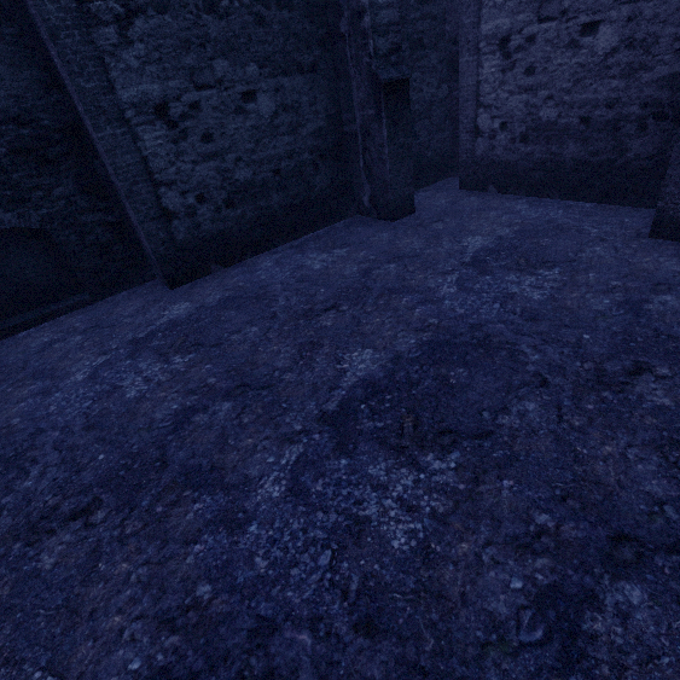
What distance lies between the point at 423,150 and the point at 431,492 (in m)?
8.26

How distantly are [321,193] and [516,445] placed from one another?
248 inches

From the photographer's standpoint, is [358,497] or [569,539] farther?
[358,497]

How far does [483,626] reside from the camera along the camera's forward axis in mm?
1946

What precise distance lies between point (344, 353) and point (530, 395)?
188cm

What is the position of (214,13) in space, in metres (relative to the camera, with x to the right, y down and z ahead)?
(-1.76, -4.59, 5.68)

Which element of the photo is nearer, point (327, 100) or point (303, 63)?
point (303, 63)

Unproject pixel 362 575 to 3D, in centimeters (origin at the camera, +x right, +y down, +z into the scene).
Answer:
(14, 142, 227)

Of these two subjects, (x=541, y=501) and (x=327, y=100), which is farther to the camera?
(x=327, y=100)

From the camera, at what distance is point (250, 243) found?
7171 mm

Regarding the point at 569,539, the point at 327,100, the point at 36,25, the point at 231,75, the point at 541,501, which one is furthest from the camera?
the point at 327,100

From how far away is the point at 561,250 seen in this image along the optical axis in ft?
17.5

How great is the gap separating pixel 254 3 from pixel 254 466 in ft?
21.8

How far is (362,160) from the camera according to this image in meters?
7.46

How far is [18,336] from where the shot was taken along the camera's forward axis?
20.1 feet

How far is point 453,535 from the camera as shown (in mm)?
2362

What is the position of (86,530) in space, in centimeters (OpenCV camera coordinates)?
(-190, 144, 290)

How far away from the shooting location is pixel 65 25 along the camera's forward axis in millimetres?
4857

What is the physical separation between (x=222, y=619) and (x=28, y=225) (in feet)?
20.5

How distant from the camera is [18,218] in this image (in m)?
5.76

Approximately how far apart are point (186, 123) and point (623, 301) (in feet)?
20.6

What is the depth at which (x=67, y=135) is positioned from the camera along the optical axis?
19.0 ft

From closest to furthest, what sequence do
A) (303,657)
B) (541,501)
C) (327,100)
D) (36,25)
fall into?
1. (303,657)
2. (541,501)
3. (36,25)
4. (327,100)
